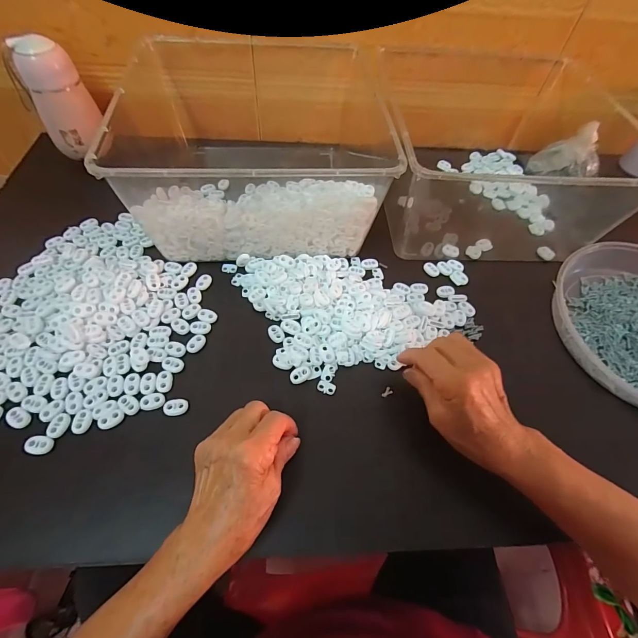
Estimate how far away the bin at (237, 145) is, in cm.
45.8
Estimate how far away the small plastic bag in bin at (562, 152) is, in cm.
55.4
